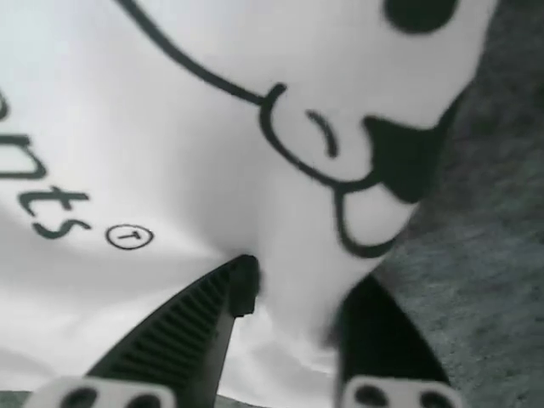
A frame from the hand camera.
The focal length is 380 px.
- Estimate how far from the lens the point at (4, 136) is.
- Roughly 3.6 inches
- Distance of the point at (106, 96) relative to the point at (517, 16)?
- Roughly 3.6 inches
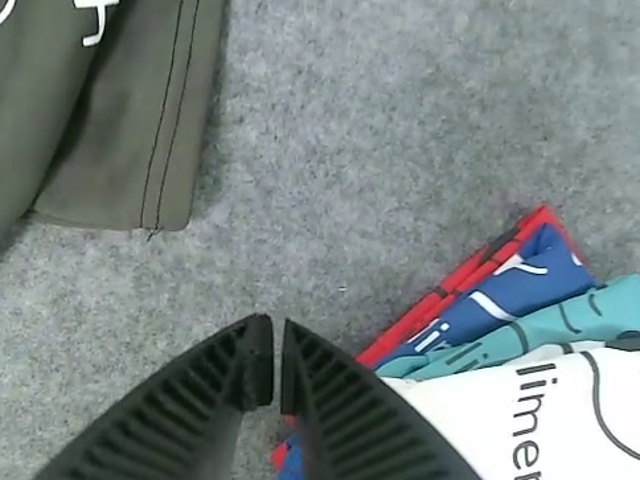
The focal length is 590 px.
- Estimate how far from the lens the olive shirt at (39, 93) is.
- Roughly 8.7 inches
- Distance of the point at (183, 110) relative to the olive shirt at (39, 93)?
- Roughly 2.1 inches
